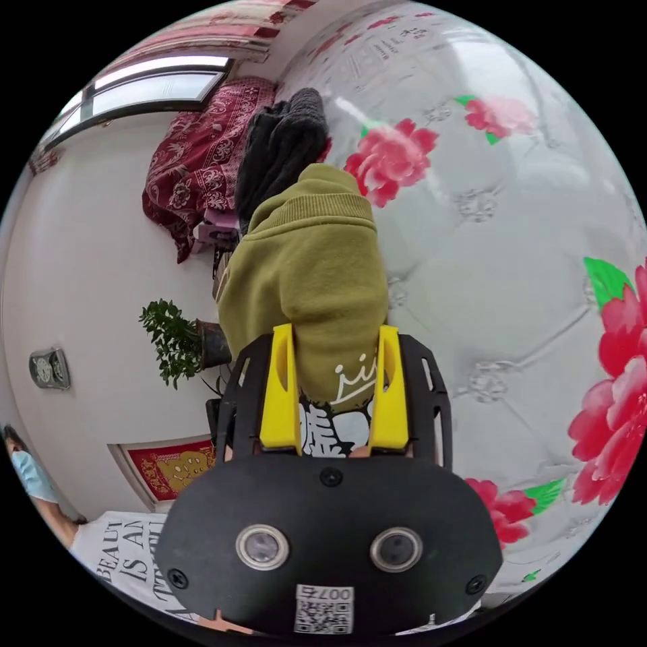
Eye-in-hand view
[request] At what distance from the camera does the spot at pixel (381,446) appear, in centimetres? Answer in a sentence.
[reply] Along the camera's viewing axis, the spot at pixel (381,446) is 5.8 centimetres out.
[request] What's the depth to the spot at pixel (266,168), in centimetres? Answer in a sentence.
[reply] In this image, the depth of the spot at pixel (266,168) is roughly 30.1 centimetres.
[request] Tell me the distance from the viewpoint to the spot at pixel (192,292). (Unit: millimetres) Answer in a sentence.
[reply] The camera is separated from the spot at pixel (192,292) by 1267 millimetres.
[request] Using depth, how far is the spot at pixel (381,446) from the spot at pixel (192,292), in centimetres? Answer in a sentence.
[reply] The spot at pixel (192,292) lies at a distance from the spot at pixel (381,446) of about 162.3 centimetres.
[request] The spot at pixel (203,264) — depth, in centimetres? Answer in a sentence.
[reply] The z-distance from the camera to the spot at pixel (203,264) is 127.9 centimetres.
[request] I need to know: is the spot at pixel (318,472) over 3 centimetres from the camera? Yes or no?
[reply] yes
